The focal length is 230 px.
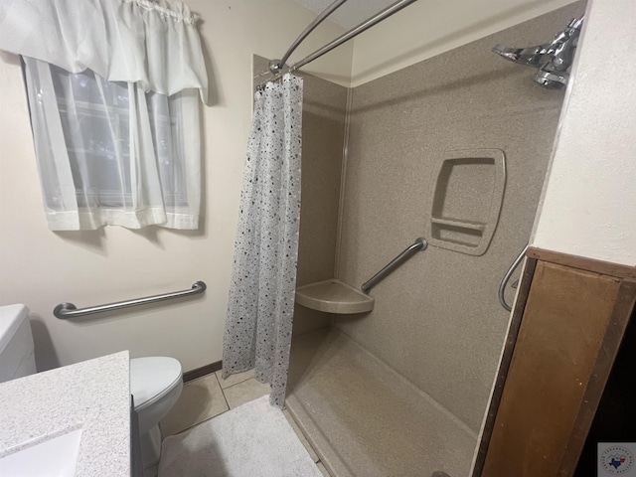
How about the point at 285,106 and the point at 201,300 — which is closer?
the point at 285,106

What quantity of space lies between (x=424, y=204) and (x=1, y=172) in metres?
2.00

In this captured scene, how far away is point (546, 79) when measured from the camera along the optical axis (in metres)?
0.89

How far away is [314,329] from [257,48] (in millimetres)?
2175

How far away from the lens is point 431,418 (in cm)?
136

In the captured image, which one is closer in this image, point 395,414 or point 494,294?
point 494,294

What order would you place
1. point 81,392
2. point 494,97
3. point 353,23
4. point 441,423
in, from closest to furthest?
1. point 81,392
2. point 494,97
3. point 441,423
4. point 353,23

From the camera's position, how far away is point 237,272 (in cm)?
144

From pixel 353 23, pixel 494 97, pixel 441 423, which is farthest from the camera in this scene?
pixel 353 23

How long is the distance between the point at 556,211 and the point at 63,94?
1742 millimetres

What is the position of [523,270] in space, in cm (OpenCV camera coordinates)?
(48, 7, 53)

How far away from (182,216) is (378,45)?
1.74 metres

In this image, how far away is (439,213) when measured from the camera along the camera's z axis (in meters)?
1.37

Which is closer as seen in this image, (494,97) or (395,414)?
(494,97)

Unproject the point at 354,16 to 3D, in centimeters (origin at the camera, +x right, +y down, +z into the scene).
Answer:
(25, -152, 157)

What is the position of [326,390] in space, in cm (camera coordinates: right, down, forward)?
(6, 100, 152)

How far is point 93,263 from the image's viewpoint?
1.16 m

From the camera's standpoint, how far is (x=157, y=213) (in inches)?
47.4

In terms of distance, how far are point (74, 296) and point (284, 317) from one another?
1.05 m

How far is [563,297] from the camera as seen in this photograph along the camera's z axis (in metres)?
0.47

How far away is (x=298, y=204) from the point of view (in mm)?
1240

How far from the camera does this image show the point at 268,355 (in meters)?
1.48

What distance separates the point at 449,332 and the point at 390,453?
0.70 metres
